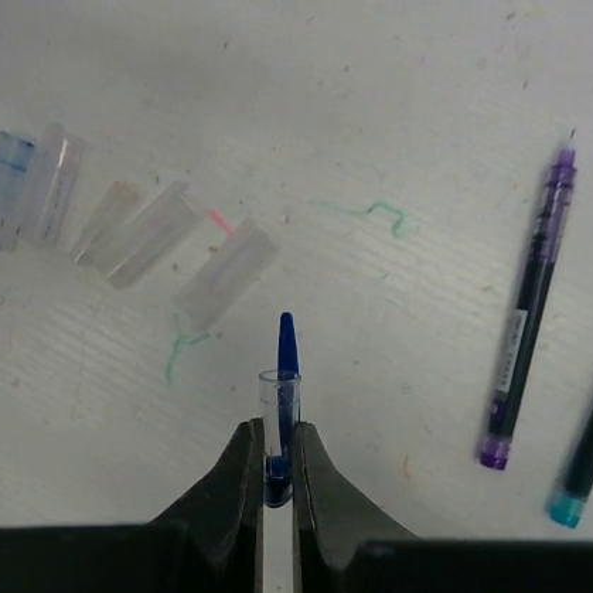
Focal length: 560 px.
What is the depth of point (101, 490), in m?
0.216
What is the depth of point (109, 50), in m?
0.203
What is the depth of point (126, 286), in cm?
20.9
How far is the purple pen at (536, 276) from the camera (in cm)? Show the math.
Actual span ≈ 12.4 cm
Edges: (490, 467), (572, 132)
Apparent span = √((572 - 490)² + (467 - 132)²) = 345 px
Depth = focal length × actual span / apparent span = 560 × 12.4 / 345 = 20.1 cm
